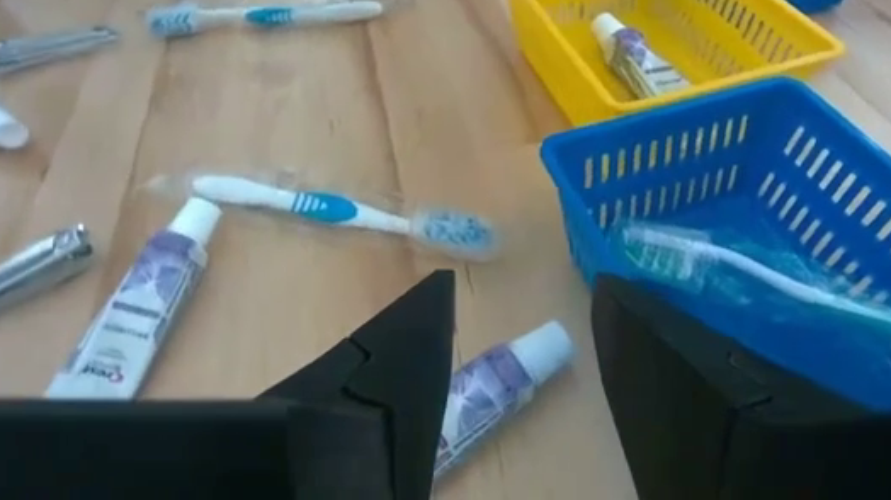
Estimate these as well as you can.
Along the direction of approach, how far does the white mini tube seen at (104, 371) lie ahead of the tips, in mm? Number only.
74

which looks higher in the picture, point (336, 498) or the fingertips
the fingertips

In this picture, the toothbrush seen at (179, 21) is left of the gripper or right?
left

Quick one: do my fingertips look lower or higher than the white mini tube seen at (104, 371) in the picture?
higher

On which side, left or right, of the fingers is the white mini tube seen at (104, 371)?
left

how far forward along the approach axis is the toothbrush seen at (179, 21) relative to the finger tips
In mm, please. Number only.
296

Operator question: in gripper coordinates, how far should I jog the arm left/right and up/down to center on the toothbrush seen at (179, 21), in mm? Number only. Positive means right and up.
(-218, 37)

